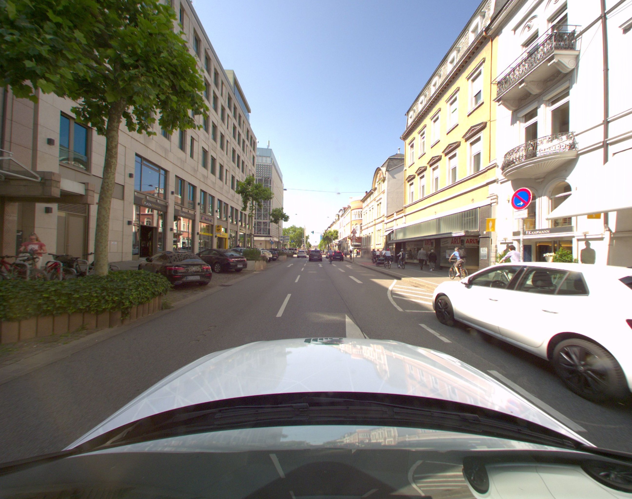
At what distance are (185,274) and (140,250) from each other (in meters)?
24.1

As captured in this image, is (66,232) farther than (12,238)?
Yes

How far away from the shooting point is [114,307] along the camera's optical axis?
4834 millimetres

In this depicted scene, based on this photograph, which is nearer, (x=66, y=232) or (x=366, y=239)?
(x=66, y=232)

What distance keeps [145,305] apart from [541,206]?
51.0ft

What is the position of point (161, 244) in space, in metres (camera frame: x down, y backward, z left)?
(-0.32, -20.88, 14.07)

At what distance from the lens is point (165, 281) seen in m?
6.25

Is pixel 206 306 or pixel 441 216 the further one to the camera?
pixel 441 216

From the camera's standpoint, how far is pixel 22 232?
1092 centimetres

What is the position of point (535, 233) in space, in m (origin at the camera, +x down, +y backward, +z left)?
(-0.67, -11.03, -10.05)

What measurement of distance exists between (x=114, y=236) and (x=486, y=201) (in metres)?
23.5

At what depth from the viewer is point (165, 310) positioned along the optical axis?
6204 mm

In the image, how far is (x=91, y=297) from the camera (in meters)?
4.49

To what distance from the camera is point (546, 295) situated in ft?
10.2

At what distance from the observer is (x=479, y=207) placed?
14.6 metres

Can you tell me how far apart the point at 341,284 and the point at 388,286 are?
2.09 metres

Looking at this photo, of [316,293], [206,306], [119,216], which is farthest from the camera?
[119,216]

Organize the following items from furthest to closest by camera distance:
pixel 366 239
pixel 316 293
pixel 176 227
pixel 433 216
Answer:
pixel 366 239, pixel 176 227, pixel 433 216, pixel 316 293

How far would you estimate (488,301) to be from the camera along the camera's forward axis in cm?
391

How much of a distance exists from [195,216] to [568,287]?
28897 mm

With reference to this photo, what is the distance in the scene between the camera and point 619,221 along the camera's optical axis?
26.6ft

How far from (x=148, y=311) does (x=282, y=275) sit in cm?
837

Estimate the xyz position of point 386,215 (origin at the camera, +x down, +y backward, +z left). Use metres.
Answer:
(-4.67, -34.36, -9.61)
